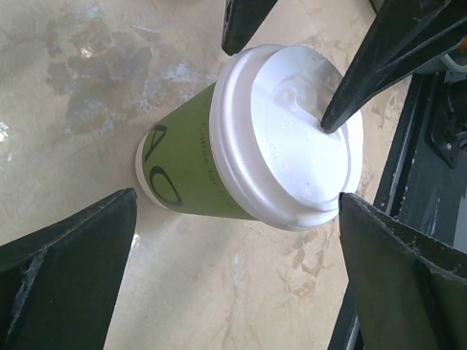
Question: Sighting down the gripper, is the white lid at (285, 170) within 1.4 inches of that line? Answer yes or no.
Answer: yes

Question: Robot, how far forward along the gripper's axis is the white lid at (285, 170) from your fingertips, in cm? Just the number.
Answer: 1.4

